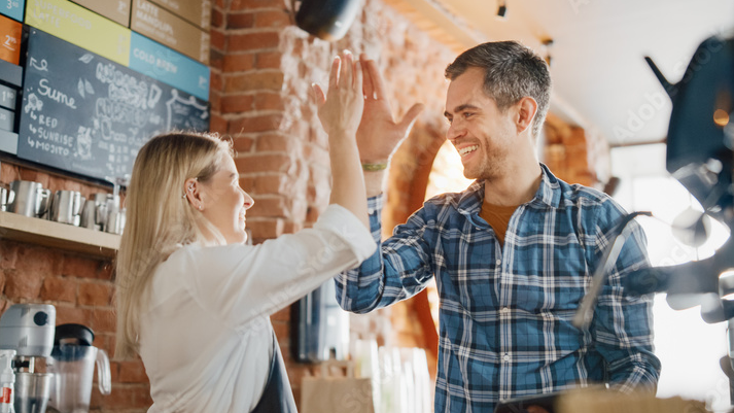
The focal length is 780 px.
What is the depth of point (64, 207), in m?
2.227
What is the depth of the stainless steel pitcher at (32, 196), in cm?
212.3
